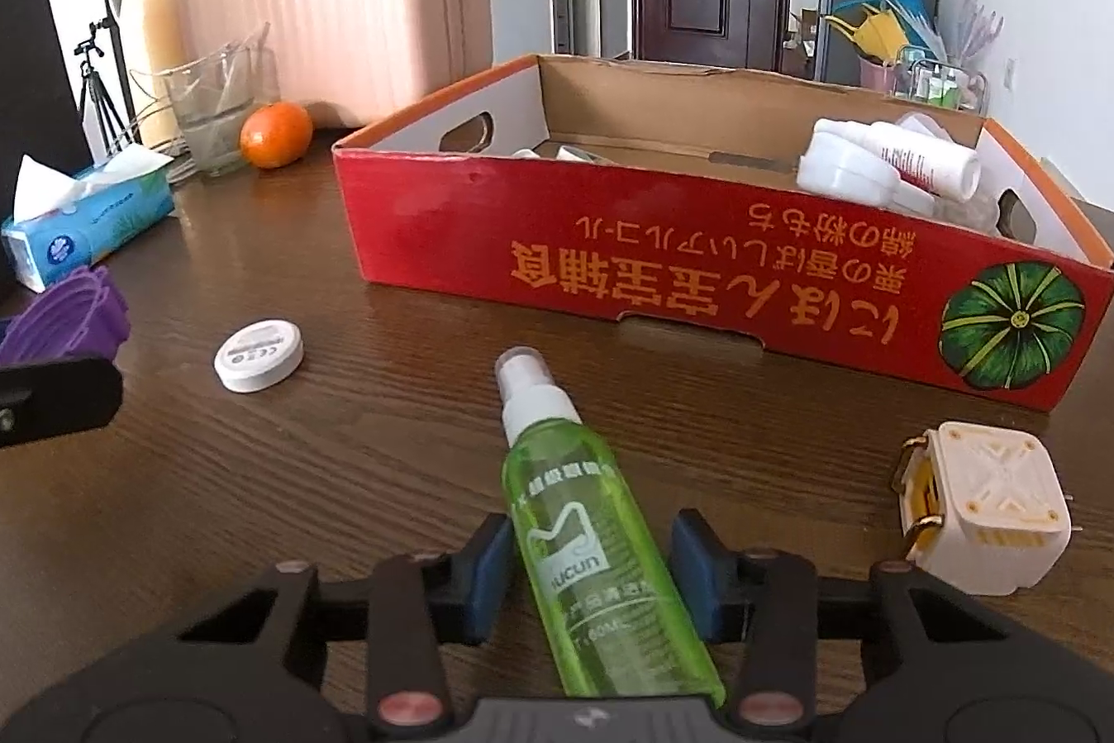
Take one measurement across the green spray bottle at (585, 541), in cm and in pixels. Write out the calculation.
Physical span ≈ 2.7 cm
Endpoints: (526, 570), (641, 515)
Span in the image = sqrt((641 - 526)^2 + (570 - 515)^2) = 127 px
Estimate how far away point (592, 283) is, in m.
0.244
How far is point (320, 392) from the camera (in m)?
0.226
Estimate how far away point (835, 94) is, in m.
0.354
